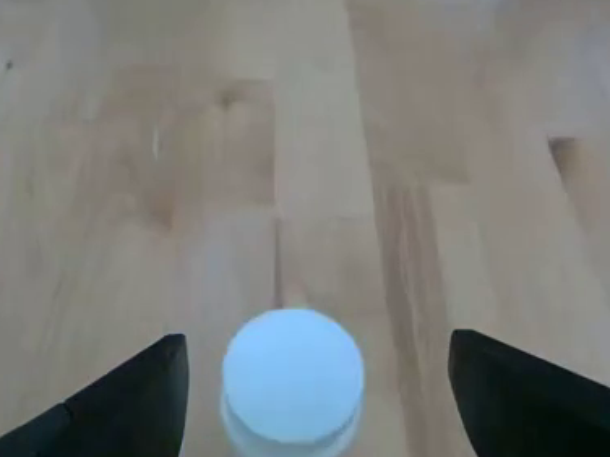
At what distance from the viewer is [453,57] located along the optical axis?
0.32m

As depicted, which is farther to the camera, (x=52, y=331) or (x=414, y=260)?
(x=414, y=260)

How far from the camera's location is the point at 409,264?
232 mm

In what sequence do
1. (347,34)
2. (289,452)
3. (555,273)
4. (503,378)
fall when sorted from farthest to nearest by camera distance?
(347,34)
(555,273)
(289,452)
(503,378)

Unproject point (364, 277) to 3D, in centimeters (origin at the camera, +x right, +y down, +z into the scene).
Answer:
(2.5, 2.1, 22.7)

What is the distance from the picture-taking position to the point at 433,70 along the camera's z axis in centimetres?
31.0

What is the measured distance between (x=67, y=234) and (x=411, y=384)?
16.2 centimetres

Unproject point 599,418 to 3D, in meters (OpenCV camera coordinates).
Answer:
(0.037, 0.024, 0.068)

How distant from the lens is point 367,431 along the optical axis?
189mm

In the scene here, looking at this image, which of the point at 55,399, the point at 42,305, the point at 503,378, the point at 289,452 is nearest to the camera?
the point at 503,378

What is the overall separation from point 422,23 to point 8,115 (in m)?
0.25

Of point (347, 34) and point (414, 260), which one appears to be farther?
point (347, 34)

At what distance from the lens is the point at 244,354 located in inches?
5.13

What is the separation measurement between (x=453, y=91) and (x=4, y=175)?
0.24 meters

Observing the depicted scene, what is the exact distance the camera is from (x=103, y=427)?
0.06 metres

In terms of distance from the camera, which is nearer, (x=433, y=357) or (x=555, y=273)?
(x=433, y=357)

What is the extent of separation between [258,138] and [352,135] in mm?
49

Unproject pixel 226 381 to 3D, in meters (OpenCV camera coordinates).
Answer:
(-0.019, 0.038, 0.126)

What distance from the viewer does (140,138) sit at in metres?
0.27

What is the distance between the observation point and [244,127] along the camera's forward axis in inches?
10.90

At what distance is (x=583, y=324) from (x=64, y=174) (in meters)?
0.24

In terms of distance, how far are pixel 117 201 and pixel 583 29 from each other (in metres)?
0.29

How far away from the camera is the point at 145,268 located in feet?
0.73
